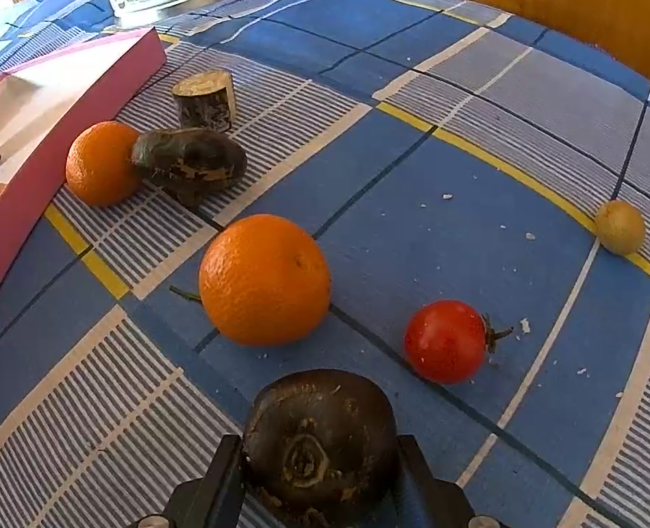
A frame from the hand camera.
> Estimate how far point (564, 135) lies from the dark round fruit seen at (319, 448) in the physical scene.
20.7 centimeters or so.
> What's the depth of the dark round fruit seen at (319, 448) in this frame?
Depth: 9.7 centimeters.
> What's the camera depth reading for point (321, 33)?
About 27.0 centimeters.
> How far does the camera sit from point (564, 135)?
Somewhere near 20.0 centimeters.
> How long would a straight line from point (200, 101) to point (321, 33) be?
Around 12.7 centimeters, point to point.
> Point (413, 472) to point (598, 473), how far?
I'd say 7.4 centimeters.
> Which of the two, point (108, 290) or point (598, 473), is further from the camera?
Point (108, 290) is the farther one.
